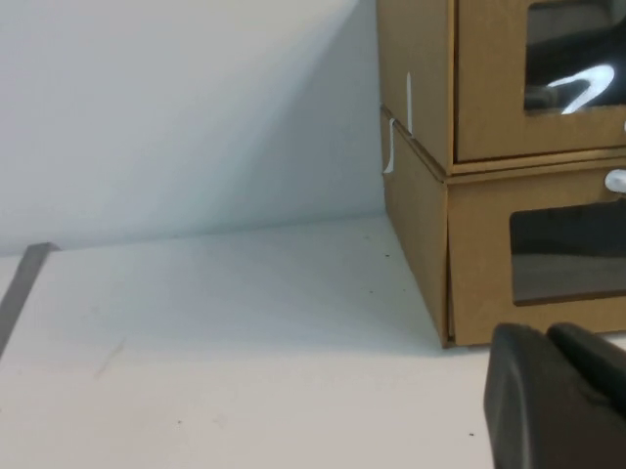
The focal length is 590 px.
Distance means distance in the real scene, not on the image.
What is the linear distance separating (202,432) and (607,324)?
313mm

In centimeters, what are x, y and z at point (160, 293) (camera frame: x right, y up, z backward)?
(-15.3, -5.4, -62.4)

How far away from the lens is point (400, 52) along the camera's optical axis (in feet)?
1.775

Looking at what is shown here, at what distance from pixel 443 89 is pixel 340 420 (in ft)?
0.772

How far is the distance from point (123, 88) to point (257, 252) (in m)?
0.245

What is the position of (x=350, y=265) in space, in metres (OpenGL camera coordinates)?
(0.047, -0.025, -0.640)

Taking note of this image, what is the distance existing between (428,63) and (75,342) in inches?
15.33

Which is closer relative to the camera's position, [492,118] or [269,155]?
[492,118]

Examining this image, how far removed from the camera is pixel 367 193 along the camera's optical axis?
75.7cm

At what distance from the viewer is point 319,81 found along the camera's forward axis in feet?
2.290

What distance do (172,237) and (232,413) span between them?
0.387m

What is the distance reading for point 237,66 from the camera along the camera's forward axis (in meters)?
0.686

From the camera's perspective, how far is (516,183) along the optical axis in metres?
0.416

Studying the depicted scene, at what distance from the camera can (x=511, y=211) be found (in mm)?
425

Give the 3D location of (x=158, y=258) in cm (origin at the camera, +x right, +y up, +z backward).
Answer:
(-17.8, -1.9, -71.5)

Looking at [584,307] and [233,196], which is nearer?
[584,307]

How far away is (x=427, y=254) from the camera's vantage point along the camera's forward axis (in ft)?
1.625

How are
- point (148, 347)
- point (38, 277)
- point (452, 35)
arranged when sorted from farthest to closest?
point (38, 277) > point (148, 347) > point (452, 35)

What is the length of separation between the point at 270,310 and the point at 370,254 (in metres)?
0.153

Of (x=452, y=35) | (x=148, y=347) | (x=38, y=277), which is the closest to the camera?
(x=452, y=35)

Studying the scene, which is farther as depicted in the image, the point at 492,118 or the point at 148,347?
the point at 148,347

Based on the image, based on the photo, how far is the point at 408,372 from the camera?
1.476 feet

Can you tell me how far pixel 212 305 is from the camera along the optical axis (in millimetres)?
585
